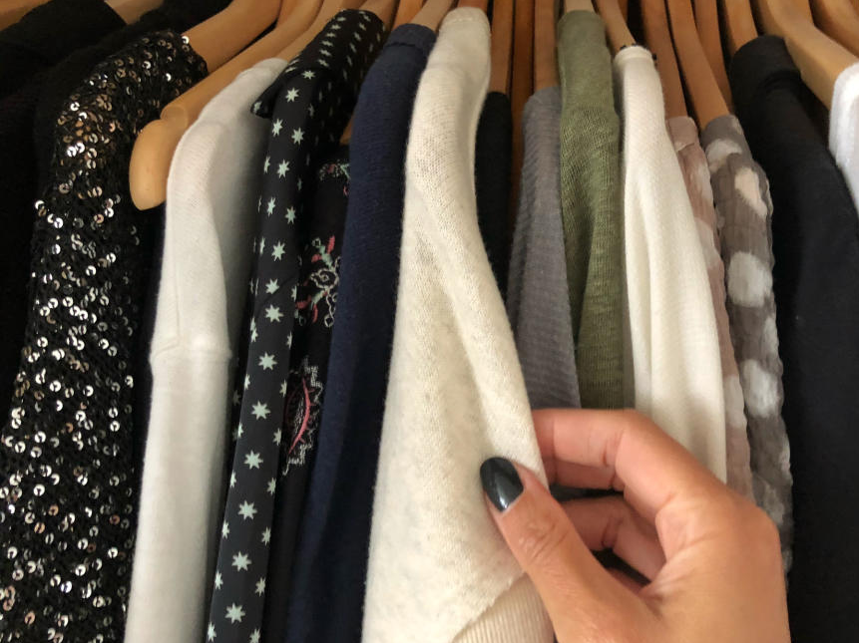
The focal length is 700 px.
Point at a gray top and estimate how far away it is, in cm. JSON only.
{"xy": [753, 311], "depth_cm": 50.5}
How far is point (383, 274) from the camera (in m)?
0.44
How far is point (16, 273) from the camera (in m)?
0.49
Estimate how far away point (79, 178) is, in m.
0.46
